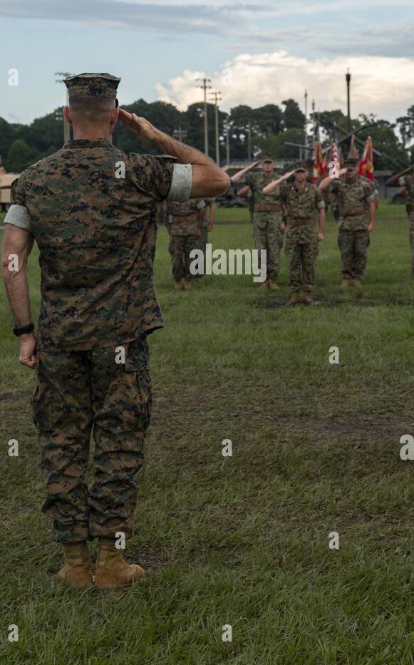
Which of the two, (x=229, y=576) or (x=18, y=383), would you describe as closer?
(x=229, y=576)

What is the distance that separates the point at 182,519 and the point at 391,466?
65.3 inches

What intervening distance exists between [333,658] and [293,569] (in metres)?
0.87

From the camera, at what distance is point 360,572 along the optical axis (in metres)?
4.41

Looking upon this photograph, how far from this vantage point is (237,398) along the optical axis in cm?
816

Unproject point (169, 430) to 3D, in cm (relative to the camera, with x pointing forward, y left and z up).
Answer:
(711, 28, -73)

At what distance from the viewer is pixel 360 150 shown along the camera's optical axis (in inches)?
2697

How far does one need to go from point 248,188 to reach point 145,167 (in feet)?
39.7

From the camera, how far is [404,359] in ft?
31.6

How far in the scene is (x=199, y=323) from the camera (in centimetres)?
1211

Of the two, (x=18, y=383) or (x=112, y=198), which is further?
(x=18, y=383)

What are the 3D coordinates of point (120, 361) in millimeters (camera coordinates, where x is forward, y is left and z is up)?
(4170, 379, -127)

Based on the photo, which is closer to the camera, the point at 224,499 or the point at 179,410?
the point at 224,499

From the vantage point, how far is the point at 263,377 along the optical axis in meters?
9.00

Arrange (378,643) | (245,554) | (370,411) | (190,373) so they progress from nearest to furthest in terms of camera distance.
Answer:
(378,643), (245,554), (370,411), (190,373)

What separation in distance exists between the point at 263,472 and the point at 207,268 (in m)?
12.0

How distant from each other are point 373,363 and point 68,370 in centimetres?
573

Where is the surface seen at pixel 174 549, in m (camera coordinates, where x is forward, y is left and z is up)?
(4.80, 0.16, -1.08)

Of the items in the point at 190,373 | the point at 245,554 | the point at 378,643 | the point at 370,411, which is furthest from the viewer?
the point at 190,373

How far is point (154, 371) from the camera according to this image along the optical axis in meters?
9.32

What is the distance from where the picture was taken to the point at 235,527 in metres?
5.06

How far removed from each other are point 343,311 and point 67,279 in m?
9.09

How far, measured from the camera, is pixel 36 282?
17269mm
